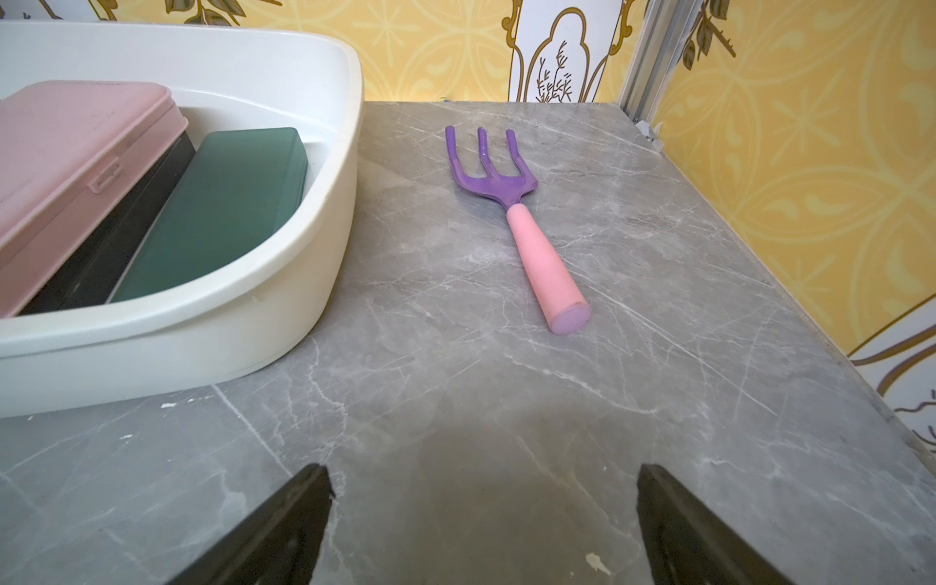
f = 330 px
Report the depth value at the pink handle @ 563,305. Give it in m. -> In this image, the depth of the pink handle @ 563,305 is roughly 0.191 m.
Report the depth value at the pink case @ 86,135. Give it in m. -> In this image, the depth of the pink case @ 86,135 is roughly 0.197 m.
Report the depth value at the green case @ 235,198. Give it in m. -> In this image, the depth of the green case @ 235,198 is roughly 0.217 m.
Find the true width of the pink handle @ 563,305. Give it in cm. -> The true width of the pink handle @ 563,305 is 2.3 cm.
